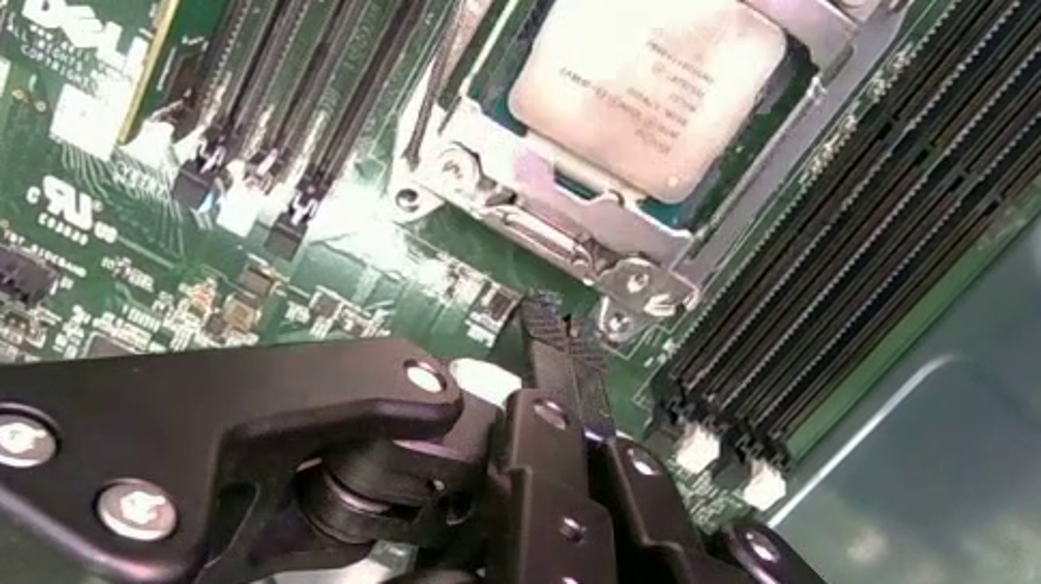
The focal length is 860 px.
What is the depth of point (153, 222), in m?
0.190
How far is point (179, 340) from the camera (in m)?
0.206
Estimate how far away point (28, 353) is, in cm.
20.9
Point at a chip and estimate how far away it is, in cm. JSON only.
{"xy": [647, 69], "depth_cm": 16.4}
